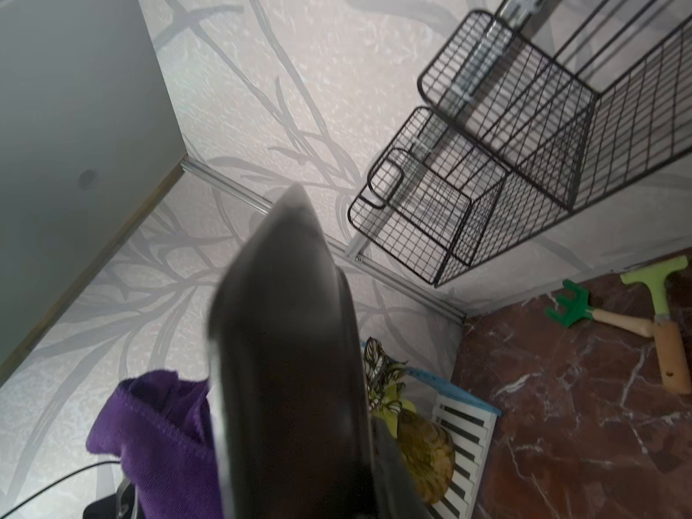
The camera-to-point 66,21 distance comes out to 135 centimetres.
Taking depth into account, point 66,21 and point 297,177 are 158 centimetres apart.
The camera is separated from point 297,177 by 73 centimetres.
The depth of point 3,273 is 163 centimetres.
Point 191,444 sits 20 centimetres from the camera.
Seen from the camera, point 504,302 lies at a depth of 73 centimetres.
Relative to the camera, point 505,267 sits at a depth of 67 centimetres.
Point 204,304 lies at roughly 77 centimetres from the camera.
